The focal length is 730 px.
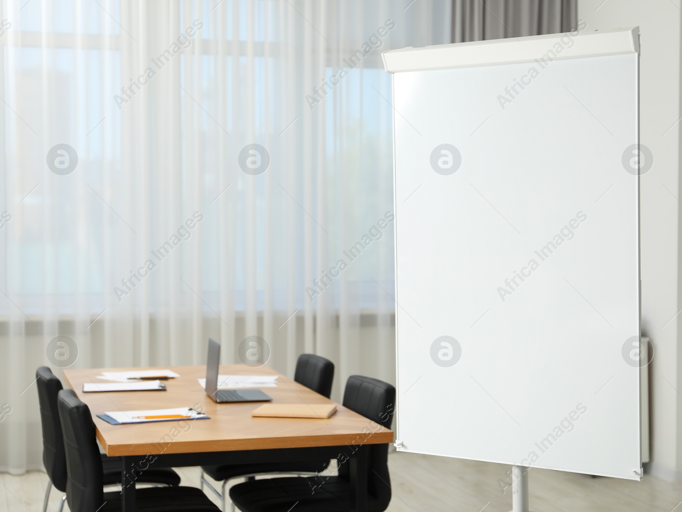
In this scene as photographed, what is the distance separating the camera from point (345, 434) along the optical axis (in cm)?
242

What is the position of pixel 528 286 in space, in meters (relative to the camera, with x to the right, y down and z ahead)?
(0.54, 0.09, 2.09)

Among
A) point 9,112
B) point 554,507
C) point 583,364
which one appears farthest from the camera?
point 9,112

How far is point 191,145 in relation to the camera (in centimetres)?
487

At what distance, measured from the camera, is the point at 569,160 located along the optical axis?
6.68 ft

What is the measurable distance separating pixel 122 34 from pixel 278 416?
312 cm

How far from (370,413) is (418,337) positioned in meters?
0.80

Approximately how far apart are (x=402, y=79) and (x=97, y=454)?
1562 mm

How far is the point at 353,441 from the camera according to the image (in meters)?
2.43

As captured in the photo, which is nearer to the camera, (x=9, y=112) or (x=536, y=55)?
(x=536, y=55)

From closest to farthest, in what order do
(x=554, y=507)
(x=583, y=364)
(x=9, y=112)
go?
(x=583, y=364), (x=554, y=507), (x=9, y=112)

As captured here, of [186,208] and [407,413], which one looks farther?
[186,208]

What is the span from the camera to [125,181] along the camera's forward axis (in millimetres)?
4768

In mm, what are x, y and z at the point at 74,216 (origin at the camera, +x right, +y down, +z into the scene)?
(-1710, -252, 4714)

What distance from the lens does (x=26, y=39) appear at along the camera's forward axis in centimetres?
464

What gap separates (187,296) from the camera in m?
4.89

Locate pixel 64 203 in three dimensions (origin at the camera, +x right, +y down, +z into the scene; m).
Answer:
(-1.77, -0.34, 4.70)

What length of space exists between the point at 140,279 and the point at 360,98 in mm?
1949

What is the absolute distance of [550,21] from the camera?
17.4 ft

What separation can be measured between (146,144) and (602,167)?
345cm

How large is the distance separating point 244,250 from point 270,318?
0.50 m

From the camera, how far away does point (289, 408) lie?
2.78 m

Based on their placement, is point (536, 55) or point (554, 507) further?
point (554, 507)
